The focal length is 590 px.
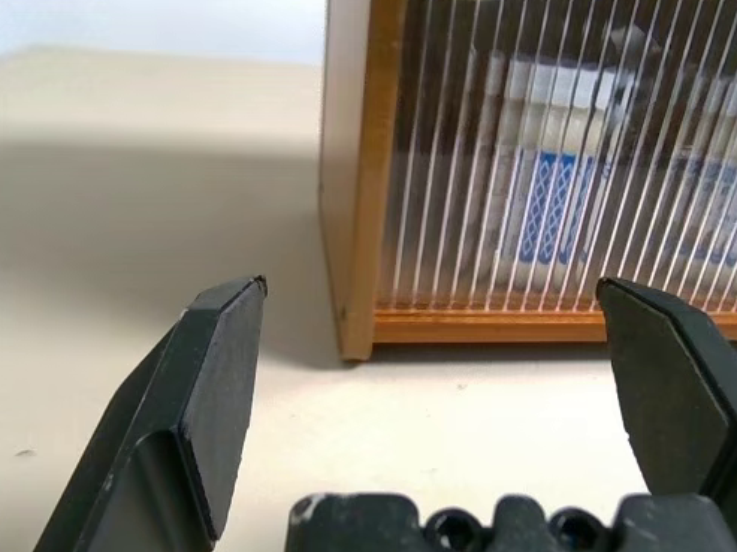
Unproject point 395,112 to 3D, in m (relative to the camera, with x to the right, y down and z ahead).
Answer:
(0.008, -0.048, 0.173)

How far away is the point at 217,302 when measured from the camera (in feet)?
0.297

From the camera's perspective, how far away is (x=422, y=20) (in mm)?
160

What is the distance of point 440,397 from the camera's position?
202 mm

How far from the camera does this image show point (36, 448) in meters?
0.167

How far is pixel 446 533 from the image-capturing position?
0.063m

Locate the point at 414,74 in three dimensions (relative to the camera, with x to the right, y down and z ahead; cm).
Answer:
(1.3, -5.8, 16.8)

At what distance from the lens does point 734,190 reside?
0.653 ft

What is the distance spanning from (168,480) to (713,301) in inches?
8.67

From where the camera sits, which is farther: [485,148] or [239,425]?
[485,148]

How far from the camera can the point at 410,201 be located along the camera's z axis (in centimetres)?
19.1

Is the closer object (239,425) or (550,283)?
(239,425)

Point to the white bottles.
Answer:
(558,187)

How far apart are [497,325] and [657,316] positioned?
0.126 m

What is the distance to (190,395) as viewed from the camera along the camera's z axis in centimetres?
7.1

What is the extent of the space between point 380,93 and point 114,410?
0.121 metres
